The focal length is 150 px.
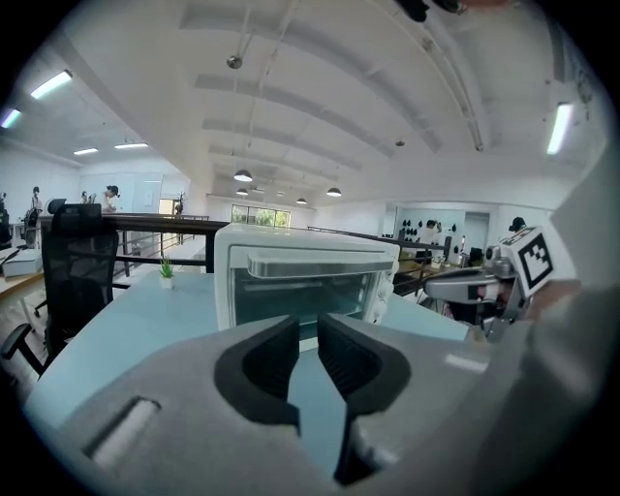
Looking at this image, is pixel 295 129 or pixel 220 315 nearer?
pixel 220 315

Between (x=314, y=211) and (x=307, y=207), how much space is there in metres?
0.334

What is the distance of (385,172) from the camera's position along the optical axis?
424.4 cm

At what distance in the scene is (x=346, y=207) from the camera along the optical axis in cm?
575.1

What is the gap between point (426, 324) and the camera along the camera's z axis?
414 mm

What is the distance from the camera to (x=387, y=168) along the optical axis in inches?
163.05

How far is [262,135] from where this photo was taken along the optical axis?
3.346 meters

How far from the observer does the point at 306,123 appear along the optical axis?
301.5 centimetres

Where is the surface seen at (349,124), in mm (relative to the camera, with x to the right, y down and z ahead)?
(959, -2891, 2851)

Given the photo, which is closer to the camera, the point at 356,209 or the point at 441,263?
the point at 441,263

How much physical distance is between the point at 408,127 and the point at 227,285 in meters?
4.247

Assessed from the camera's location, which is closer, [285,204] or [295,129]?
[295,129]

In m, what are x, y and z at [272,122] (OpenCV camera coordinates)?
(-0.920, -3.086, 2.986)

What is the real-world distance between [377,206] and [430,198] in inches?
79.66

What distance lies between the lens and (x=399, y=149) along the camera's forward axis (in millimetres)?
3234

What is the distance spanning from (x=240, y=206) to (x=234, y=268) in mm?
5988

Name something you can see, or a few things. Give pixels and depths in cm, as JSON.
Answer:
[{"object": "handle", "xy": [310, 263], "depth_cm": 19.2}]

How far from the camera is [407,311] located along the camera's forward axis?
51.1cm
